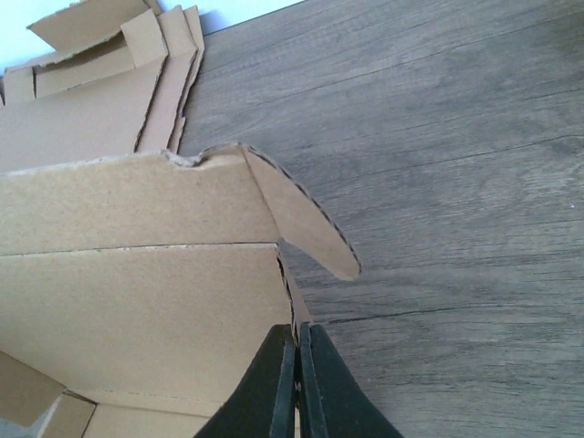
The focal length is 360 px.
> What's the z-distance of the spot at (120, 264) from the camera?
About 10.9 centimetres
> Which is farther from the spot the photo was taken from, the spot at (138, 317) or the spot at (109, 90)?
The spot at (109, 90)
> distance camera the spot at (557, 170)
About 23.3 centimetres
